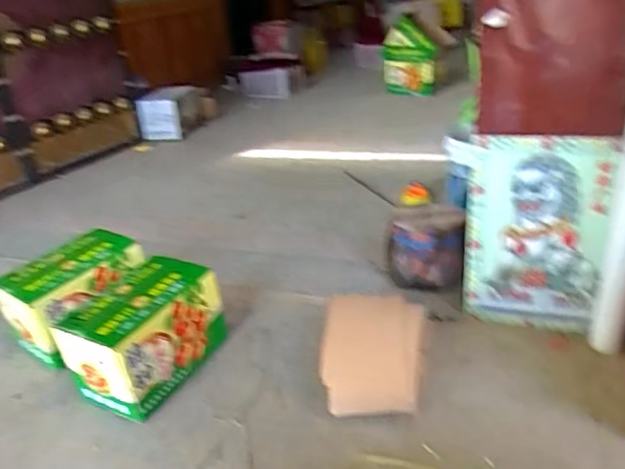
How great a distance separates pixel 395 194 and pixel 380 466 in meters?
1.294

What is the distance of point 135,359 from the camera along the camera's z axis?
1.327m

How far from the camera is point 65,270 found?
1.610 meters

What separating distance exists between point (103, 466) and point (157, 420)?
0.163 metres

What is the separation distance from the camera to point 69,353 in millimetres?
1386

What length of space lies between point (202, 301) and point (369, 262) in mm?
601

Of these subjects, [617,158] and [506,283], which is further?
[506,283]

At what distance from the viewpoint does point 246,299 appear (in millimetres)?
1800

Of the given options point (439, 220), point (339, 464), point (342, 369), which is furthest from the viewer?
point (439, 220)

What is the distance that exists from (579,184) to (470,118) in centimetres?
127.9

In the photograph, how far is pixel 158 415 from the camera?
1.393 m

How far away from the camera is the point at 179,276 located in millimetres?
1487

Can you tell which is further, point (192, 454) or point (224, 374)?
point (224, 374)

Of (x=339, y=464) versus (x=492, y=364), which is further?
(x=492, y=364)

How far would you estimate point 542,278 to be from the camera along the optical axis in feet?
4.717

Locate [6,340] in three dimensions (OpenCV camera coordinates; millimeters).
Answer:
(-976, 337, 1725)

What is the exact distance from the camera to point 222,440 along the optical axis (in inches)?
51.40

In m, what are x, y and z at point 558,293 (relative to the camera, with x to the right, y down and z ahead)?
(0.653, 0.157, 1.434)

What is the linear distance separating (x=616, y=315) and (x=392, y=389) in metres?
0.602

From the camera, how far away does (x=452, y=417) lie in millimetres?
1265

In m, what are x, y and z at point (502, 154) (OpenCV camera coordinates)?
(0.466, -0.195, 1.324)

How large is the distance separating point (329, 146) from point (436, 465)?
1941mm

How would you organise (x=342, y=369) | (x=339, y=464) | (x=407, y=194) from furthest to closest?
(x=407, y=194)
(x=342, y=369)
(x=339, y=464)
